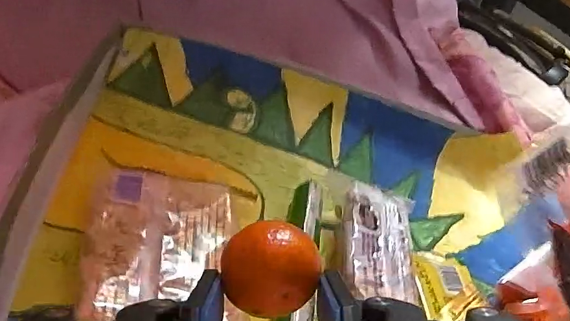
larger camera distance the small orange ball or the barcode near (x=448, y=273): barcode
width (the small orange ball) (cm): 3.0
